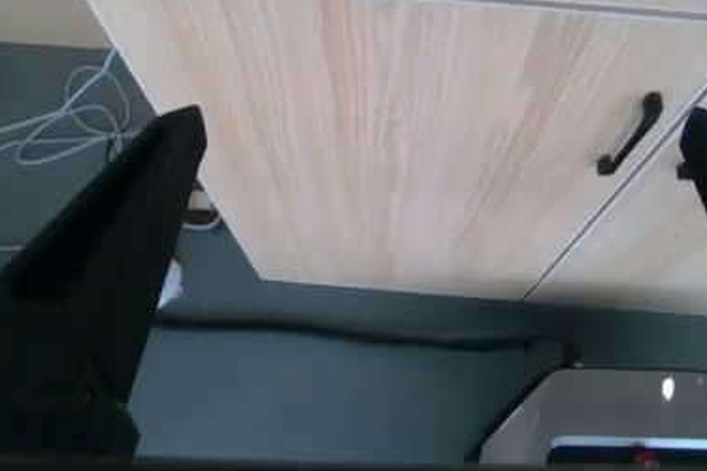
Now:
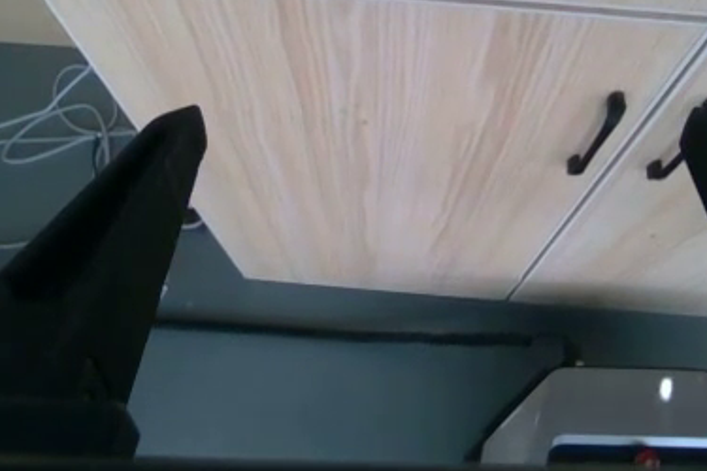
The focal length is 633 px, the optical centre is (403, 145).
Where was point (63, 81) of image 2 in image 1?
[76, 82]
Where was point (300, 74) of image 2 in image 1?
[337, 75]
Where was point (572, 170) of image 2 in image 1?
[602, 171]
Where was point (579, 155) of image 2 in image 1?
[611, 156]
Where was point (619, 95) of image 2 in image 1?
[656, 96]
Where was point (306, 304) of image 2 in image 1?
[321, 305]
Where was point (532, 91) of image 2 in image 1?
[569, 92]
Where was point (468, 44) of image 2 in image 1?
[509, 45]
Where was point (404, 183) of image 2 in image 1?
[431, 184]
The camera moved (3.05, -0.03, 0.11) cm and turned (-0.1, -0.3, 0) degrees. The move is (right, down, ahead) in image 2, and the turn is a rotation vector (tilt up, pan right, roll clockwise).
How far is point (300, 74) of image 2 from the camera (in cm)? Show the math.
Match in image 1: (337, 75)
Lens distortion: small
With the camera's turn undone = (337, 75) rotated by (0.1, 0.3, 0) degrees = (340, 74)
Parallax in x = 340 − 300 = 40 px
Pixels from centre = 340 − 403 = -63 px
Depth = (focal length × move right − pixels from centre × move ahead) / parallax = (633 × 3.05 − (-63) × 0.11) / 40 = (1930.65 − (-6.93)) / 40 = 1937.58 / 40 = 48.4 cm
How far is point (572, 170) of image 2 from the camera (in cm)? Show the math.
Match in image 1: (602, 171)
Lens distortion: small
With the camera's turn undone = (602, 171) rotated by (0.1, 0.3, 0) degrees = (606, 170)
Parallax in x = 606 − 572 = 34 px
Pixels from centre = 606 − 403 = 203 px
Depth = (focal length × move right − pixels from centre × move ahead) / parallax = (633 × 3.05 − 203 × 0.11) / 34 = (1930.65 − 22.33) / 34 = 1908.32 / 34 = 56.1 cm
